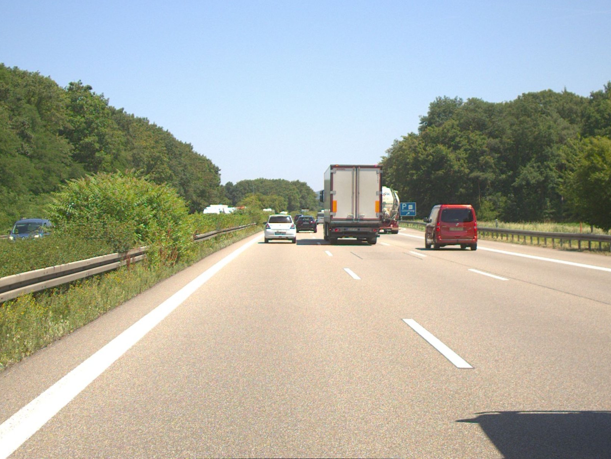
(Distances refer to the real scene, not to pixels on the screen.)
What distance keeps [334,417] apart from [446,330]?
7387 millimetres

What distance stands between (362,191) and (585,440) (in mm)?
55547

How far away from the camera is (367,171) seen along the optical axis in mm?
64266

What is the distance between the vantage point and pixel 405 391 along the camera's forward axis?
11146 millimetres

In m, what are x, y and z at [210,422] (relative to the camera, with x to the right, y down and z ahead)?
(-0.69, 1.39, 9.50)

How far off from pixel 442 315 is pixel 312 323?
252cm

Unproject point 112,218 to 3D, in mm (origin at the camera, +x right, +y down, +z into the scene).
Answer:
(-3985, -232, 26938)

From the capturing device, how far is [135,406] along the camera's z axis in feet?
33.3

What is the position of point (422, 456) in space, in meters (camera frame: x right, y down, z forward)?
(0.74, 1.42, 8.28)

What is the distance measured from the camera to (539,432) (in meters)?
9.21

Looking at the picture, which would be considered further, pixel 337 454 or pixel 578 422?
pixel 578 422

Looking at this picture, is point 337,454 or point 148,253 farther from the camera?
point 148,253

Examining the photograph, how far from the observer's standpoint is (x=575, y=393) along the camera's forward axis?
1116 cm

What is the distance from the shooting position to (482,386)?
1150 centimetres

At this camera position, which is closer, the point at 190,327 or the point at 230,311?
the point at 190,327

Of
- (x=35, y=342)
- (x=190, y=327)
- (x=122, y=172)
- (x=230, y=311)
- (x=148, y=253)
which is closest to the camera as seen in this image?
(x=35, y=342)

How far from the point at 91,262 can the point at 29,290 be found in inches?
190

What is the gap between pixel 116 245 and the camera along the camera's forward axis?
82.6ft

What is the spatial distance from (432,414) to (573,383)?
2435 mm

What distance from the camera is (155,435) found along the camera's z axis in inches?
355

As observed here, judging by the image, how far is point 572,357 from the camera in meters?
13.8

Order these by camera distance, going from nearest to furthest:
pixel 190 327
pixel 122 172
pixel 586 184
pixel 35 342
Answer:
1. pixel 35 342
2. pixel 190 327
3. pixel 122 172
4. pixel 586 184

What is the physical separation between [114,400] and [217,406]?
0.83 meters
